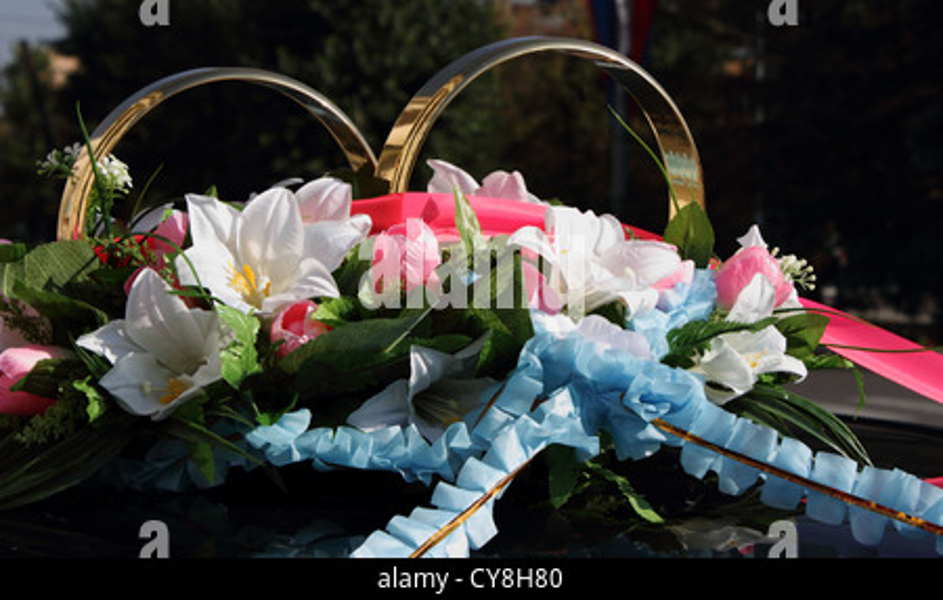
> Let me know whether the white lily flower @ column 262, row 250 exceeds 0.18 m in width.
nope
